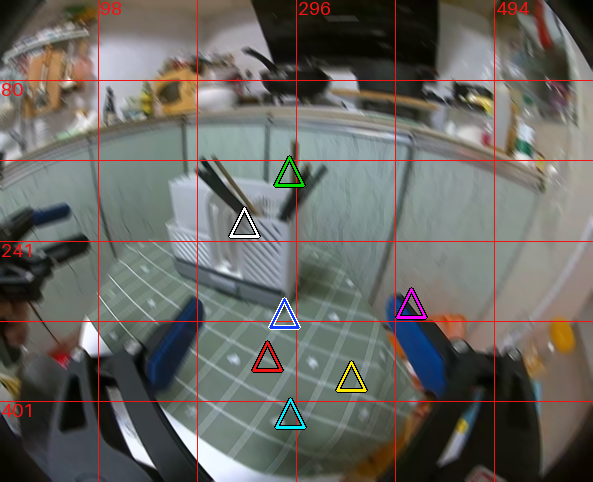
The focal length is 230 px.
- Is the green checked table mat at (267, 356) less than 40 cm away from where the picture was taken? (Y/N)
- Y
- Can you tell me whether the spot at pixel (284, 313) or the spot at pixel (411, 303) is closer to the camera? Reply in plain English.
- From the camera's viewpoint, the closer of the spot at pixel (284, 313) and the spot at pixel (411, 303) is the spot at pixel (284, 313).
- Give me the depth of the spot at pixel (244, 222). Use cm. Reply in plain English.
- The image puts the spot at pixel (244, 222) at a depth of 31.4 cm.
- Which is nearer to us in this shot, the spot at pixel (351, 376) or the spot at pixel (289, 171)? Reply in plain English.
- Of the spot at pixel (351, 376) and the spot at pixel (289, 171), the shallower in depth is the spot at pixel (351, 376).
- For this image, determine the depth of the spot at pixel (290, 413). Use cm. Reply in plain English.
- The distance from the camera to the spot at pixel (290, 413) is 21.8 cm.
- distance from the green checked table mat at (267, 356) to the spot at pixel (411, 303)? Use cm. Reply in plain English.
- The estimated distance from the spot at pixel (411, 303) to the green checked table mat at (267, 356) is 59.6 cm.
